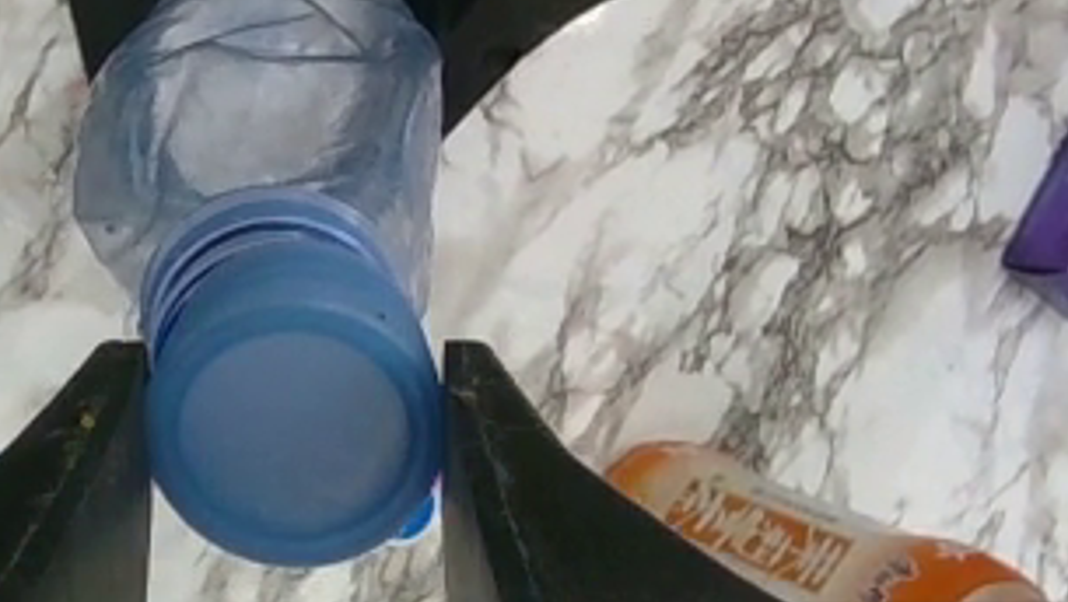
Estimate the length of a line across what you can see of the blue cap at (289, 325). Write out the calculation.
Physical size ~ 4.3 cm
Opposite edges: (282, 192), (303, 566)
Size in pixels = sqrt((303 - 282)**2 + (566 - 192)**2) = 375 px
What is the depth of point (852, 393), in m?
0.58
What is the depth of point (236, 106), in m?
0.21
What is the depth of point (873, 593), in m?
0.39
